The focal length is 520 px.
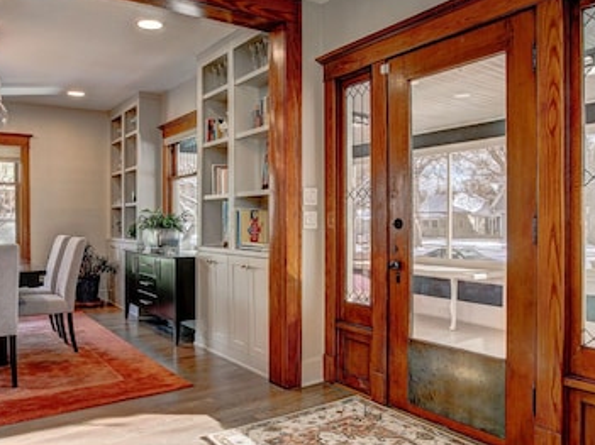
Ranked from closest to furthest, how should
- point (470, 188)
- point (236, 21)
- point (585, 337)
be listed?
point (585, 337) → point (470, 188) → point (236, 21)

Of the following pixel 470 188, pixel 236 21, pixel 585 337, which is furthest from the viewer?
pixel 236 21

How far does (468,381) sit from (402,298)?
1.91ft

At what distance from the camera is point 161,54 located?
16.1 ft

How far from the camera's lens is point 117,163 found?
23.8 feet

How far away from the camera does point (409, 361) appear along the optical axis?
10.1 feet

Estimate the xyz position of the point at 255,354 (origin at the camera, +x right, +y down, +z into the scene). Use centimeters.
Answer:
(-33, 100, 395)

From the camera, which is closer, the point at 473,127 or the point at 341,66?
the point at 473,127

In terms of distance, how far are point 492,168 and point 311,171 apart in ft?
4.25

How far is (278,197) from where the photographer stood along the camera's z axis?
11.7ft

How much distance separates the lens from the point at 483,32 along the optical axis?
269 cm

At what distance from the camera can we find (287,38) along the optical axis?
3.56 metres

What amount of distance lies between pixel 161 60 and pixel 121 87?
123 centimetres

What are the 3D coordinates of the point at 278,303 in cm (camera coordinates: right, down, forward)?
(-13, 56, 359)

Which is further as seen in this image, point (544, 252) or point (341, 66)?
point (341, 66)

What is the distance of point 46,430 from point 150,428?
567mm

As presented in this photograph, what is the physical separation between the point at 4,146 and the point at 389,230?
5.62 meters

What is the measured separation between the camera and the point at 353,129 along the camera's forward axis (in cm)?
356

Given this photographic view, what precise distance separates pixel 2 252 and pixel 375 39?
279 cm

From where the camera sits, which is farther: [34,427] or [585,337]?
[34,427]

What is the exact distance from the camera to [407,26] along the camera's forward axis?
9.98 feet

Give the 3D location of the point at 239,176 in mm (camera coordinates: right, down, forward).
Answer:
(-474, -373, 4244)

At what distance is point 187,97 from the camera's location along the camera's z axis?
5.79 m
